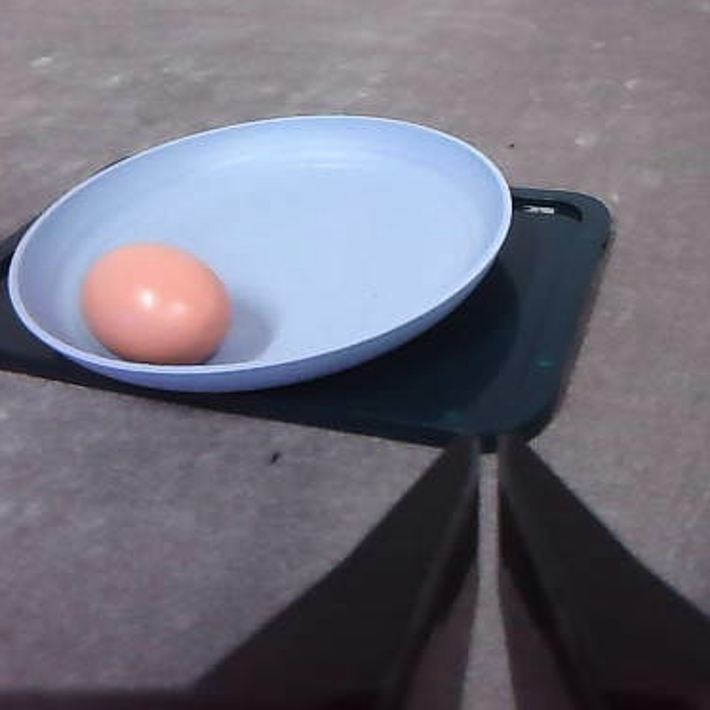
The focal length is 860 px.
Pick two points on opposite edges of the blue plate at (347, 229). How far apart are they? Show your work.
True size ≈ 19.0 cm
Edge pixels: (14, 304), (508, 205)
Size in pixels = sqrt((508 - 14)^2 + (304 - 205)^2) = 504 px
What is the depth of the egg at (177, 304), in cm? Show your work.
True size ≈ 5.1 cm
Edge pixels: (82, 304), (229, 304)
Size in pixels = 229 - 82 = 147 px
Depth = focal length * true size / size in pixels = 860 * 5.1 / 147 = 29.8 cm
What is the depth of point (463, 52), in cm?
60.4
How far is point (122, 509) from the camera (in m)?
0.274
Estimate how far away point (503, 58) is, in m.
0.589
